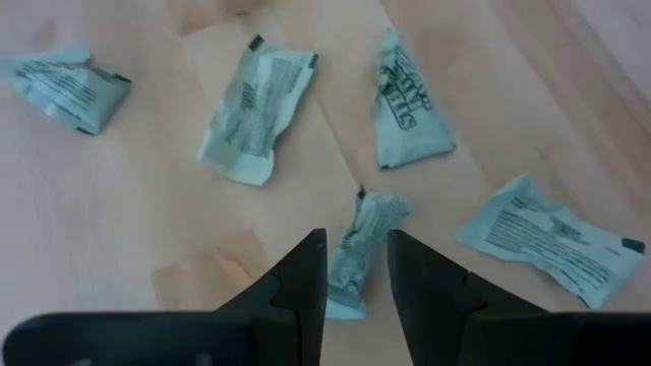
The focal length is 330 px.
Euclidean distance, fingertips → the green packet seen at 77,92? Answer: 0.126 m
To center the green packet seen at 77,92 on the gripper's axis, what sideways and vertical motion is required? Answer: left: 0.111 m, up: 0.046 m
